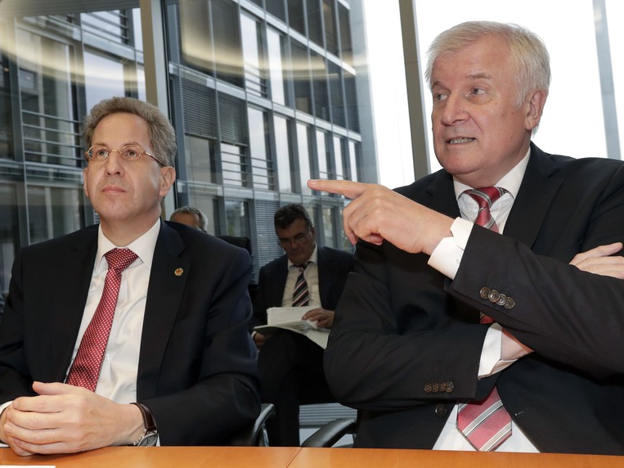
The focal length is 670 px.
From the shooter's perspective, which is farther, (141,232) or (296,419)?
(296,419)

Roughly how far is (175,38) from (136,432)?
14.2 feet

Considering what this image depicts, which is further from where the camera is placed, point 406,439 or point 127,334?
point 127,334

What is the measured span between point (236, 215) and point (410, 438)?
388 cm

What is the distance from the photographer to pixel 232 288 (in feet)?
7.03

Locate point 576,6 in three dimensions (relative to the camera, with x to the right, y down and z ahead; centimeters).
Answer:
(167, -143, 417)

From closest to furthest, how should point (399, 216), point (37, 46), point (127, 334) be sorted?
point (399, 216) < point (127, 334) < point (37, 46)

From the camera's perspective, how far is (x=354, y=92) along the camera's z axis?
484 centimetres

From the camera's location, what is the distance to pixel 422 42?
452 cm

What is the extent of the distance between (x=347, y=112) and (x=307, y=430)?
7.60ft

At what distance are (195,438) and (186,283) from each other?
51 centimetres

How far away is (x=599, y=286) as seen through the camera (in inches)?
56.4

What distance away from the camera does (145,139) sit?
2330mm

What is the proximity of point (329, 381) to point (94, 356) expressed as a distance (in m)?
0.77

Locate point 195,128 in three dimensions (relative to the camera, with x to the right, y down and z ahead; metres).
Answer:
(-0.93, -0.85, 5.38)

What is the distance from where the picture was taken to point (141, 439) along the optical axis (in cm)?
167

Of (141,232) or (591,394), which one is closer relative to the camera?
(591,394)

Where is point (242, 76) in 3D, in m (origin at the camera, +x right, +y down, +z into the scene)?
(-0.55, -1.24, 5.25)

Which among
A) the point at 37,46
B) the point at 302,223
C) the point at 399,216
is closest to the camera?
the point at 399,216

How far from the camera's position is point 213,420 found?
182 centimetres

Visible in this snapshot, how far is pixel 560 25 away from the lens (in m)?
4.21

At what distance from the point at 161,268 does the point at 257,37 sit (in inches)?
137

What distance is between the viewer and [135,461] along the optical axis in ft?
4.17
